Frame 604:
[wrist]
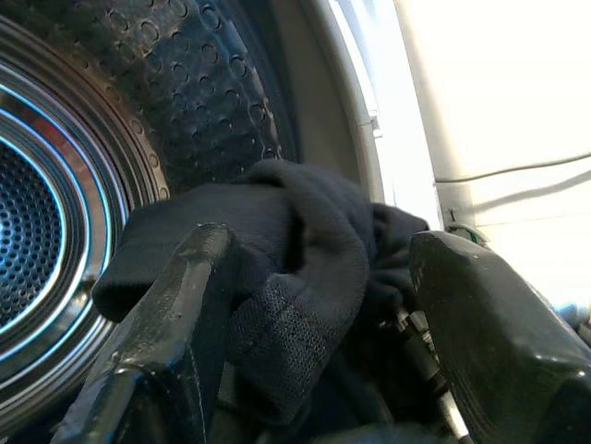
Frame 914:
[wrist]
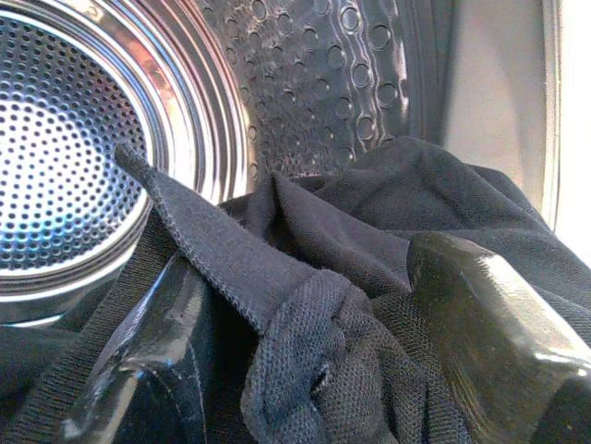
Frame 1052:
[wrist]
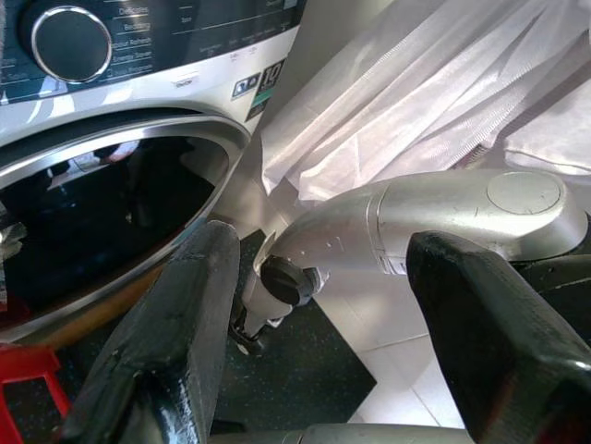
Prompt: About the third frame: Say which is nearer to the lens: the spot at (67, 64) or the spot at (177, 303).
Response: The spot at (177, 303).

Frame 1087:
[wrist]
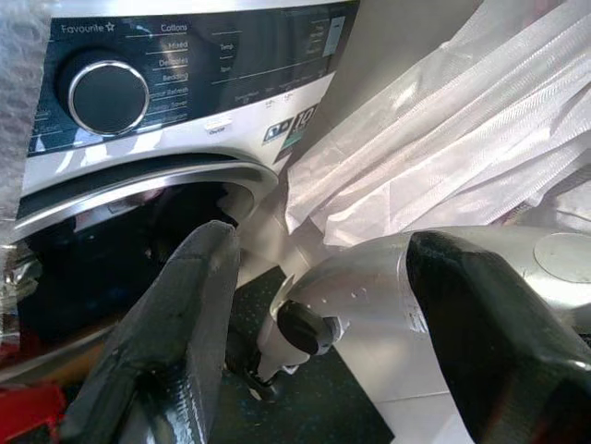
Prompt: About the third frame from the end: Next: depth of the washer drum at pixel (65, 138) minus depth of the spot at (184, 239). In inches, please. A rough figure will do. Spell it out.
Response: Eighteen inches.

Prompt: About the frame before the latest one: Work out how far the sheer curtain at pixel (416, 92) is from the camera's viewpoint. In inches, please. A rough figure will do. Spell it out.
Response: Eighteen inches.

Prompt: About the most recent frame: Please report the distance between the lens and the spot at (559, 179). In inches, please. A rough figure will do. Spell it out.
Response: Sixteen inches.

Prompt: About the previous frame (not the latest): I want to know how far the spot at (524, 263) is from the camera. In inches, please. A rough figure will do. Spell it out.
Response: Ten inches.

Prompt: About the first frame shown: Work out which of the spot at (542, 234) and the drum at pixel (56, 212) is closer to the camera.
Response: The spot at (542, 234).

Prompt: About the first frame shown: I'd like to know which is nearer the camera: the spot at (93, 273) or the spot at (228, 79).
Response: The spot at (228, 79).

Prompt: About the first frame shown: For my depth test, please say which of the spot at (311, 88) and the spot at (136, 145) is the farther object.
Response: The spot at (136, 145).

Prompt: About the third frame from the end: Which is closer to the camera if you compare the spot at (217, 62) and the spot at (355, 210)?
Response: The spot at (355, 210).

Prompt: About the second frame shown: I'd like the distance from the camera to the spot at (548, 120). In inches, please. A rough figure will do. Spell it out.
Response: Eight inches.

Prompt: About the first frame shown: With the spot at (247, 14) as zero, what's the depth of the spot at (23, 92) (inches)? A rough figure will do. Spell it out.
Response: Eight inches.

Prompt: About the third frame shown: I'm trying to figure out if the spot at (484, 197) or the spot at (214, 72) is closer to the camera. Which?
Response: The spot at (484, 197).

